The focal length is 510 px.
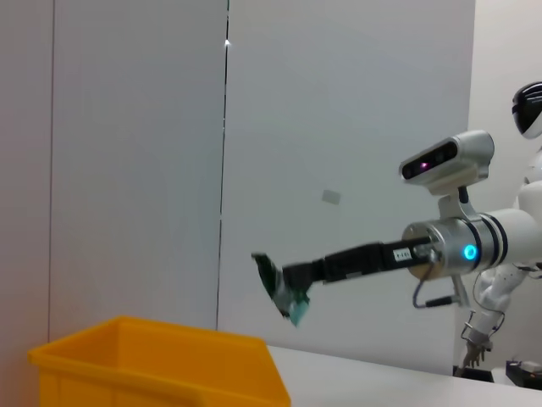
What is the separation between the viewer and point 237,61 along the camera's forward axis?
34.56 inches

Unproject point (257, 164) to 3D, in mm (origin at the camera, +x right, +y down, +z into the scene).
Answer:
(-13, -72, 879)

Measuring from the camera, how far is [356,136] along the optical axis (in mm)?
830

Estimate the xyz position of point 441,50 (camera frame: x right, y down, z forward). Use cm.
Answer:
(26.6, -23.5, 78.6)

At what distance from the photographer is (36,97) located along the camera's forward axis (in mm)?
510

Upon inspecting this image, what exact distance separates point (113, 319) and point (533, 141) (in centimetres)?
217.9

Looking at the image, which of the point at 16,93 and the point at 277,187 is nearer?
the point at 16,93

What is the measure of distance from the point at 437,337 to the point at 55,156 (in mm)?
614

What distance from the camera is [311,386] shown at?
0.72m

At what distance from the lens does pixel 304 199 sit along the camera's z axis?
2.825 ft

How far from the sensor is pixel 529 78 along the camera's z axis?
239.6cm

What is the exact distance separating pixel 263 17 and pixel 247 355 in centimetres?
56.7

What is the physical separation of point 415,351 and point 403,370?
0.04 metres

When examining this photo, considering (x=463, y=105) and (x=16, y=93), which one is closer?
(x=16, y=93)

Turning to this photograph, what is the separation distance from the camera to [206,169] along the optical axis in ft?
2.77

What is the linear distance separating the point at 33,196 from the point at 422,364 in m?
0.62

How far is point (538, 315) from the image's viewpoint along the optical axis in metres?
2.29

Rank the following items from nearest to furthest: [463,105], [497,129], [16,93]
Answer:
[16,93] < [463,105] < [497,129]

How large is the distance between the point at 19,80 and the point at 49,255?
0.578 feet

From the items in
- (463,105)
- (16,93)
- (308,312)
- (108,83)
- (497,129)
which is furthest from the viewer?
(497,129)

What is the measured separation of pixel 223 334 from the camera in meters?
0.55

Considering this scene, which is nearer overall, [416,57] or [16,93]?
[16,93]

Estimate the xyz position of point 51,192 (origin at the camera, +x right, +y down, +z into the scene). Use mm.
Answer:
(-220, -14, 534)
